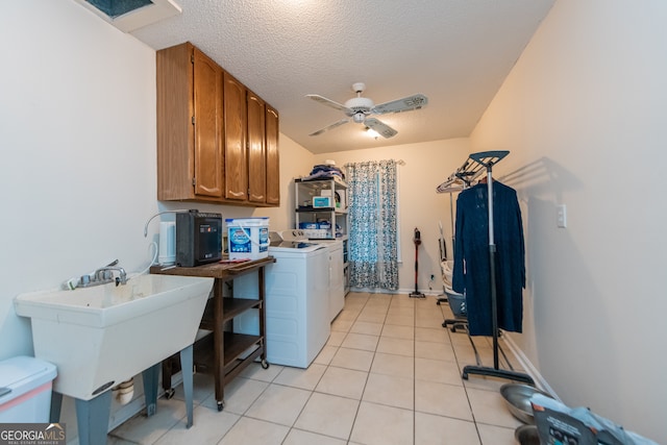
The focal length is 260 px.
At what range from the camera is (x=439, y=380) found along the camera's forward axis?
191 cm

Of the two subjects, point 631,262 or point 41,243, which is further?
point 41,243

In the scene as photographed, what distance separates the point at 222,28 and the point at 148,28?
1.53 ft

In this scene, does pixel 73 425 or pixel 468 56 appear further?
pixel 468 56

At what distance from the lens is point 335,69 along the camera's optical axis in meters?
2.13

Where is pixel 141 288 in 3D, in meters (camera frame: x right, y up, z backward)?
(-1.16, -0.40, -1.55)

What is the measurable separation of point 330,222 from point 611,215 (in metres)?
3.06

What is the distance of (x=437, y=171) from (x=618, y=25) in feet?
9.83

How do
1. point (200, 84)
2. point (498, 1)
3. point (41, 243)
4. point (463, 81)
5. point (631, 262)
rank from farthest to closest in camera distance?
1. point (463, 81)
2. point (200, 84)
3. point (498, 1)
4. point (41, 243)
5. point (631, 262)

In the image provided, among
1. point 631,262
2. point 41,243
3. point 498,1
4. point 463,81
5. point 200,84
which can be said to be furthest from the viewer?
point 463,81

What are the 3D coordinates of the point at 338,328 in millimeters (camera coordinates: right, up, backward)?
(52, -1188, -2877)

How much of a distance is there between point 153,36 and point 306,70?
1.07m

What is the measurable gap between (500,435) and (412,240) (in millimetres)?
2914

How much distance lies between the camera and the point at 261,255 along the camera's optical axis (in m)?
1.97

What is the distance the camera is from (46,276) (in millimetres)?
1284

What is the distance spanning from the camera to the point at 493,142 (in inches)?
108

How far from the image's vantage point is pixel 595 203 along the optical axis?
1237mm

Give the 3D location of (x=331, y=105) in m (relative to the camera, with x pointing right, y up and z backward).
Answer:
(-0.01, 0.93, -2.05)

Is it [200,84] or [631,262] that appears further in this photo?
[200,84]

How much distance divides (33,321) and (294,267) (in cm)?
142

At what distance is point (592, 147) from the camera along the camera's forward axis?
4.10 ft

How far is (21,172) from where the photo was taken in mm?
1197

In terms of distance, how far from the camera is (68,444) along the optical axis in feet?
4.30
